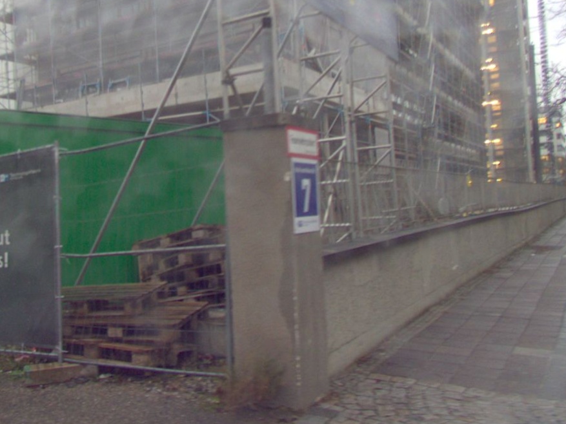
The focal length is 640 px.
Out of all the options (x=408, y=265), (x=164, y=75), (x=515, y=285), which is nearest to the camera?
(x=408, y=265)

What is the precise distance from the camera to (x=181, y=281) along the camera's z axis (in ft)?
25.0

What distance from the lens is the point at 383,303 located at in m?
6.38

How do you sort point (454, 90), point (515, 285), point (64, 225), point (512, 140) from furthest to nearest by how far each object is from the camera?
1. point (512, 140)
2. point (454, 90)
3. point (515, 285)
4. point (64, 225)

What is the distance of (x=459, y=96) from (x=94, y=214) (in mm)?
52524

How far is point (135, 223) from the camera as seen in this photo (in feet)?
30.4

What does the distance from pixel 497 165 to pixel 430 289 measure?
224 feet

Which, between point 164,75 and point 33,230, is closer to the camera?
point 33,230

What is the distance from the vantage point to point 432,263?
8.32 m

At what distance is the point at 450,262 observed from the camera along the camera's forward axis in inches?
366

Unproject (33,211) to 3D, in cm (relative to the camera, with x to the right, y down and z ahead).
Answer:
(-222, 0, 546)

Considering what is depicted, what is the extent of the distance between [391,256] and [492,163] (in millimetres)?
67757

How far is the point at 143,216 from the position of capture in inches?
370

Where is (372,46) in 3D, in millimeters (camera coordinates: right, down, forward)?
(1252, -2361, 9752)

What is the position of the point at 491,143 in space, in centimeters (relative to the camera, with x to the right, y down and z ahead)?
(2096, -701, 7195)

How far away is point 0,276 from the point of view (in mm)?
5715

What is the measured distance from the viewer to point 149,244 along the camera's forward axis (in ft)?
30.0

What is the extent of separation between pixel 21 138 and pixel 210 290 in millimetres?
3056

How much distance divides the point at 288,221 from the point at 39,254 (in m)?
2.45

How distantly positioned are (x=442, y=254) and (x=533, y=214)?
42.6 ft

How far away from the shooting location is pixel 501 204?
15.6 metres

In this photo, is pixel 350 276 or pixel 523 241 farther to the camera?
pixel 523 241
